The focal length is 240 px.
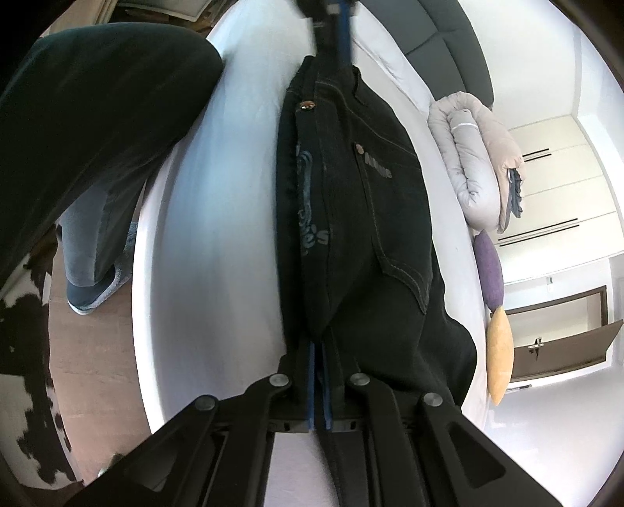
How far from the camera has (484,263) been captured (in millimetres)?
925

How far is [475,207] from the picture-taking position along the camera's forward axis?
0.85m

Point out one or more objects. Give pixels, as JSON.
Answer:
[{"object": "jeans", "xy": [351, 218]}, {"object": "cowhide rug", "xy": [23, 323]}]

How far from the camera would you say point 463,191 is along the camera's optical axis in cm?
84.4

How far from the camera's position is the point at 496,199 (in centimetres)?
84.3

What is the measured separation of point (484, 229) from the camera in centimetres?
97.9

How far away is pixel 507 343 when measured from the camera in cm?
74.3

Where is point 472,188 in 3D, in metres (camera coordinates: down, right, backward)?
(-0.347, 0.691, -0.816)

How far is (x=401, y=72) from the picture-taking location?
745 millimetres

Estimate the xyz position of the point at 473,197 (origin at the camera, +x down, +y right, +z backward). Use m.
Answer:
(-0.310, 0.696, -0.827)

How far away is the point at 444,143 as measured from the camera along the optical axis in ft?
2.91
